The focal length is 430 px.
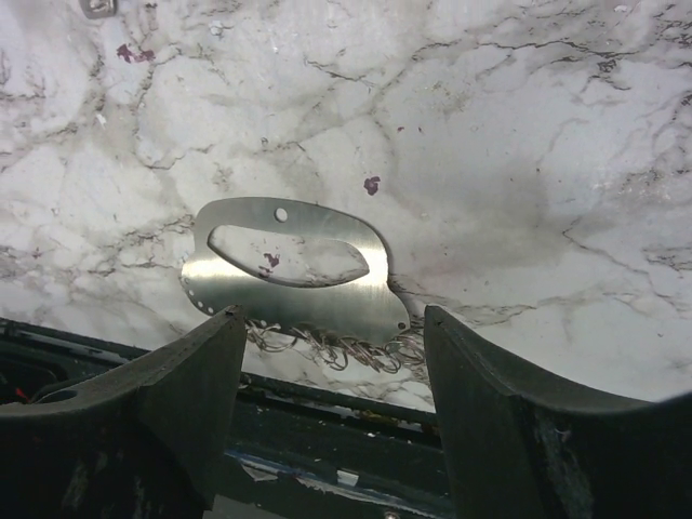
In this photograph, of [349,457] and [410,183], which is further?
[349,457]

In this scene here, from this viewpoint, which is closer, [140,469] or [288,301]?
[140,469]

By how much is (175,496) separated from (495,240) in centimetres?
16.1

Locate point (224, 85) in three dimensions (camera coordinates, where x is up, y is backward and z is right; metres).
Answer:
(0.089, -0.212, -0.063)

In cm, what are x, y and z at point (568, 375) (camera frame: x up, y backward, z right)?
(-5.7, -21.2, 11.0)

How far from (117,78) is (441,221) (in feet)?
0.64

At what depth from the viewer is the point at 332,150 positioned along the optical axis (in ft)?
0.68

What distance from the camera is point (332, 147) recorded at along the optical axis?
8.07 inches

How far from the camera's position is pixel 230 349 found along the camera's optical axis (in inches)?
5.14

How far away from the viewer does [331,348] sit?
26.2 cm

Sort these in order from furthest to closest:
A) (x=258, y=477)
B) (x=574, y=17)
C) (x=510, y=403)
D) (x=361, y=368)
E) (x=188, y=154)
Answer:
1. (x=258, y=477)
2. (x=361, y=368)
3. (x=188, y=154)
4. (x=574, y=17)
5. (x=510, y=403)

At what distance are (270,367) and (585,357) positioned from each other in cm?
19.1

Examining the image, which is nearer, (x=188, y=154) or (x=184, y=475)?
(x=184, y=475)

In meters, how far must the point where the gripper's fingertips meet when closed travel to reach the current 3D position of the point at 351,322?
0.10

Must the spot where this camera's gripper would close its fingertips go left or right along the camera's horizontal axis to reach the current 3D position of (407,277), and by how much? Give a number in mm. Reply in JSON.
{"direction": "right", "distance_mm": 36}

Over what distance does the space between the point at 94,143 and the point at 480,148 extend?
23.0 cm

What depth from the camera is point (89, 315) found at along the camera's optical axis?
0.34 m

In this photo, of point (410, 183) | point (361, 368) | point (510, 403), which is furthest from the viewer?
point (361, 368)

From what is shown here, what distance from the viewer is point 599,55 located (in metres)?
0.15

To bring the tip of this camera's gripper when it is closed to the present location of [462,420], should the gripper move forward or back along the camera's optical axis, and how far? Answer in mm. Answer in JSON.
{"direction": "back", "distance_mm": 52}

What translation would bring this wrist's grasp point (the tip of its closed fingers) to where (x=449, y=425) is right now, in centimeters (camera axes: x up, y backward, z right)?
(-2.3, 3.8, 3.2)

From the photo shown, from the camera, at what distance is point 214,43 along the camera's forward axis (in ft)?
0.67

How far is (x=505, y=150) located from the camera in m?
0.18

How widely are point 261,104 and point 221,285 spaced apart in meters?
0.12

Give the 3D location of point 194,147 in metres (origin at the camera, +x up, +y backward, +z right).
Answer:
(0.064, -0.235, -0.086)

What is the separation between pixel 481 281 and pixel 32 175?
309 mm

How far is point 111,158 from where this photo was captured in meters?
0.26
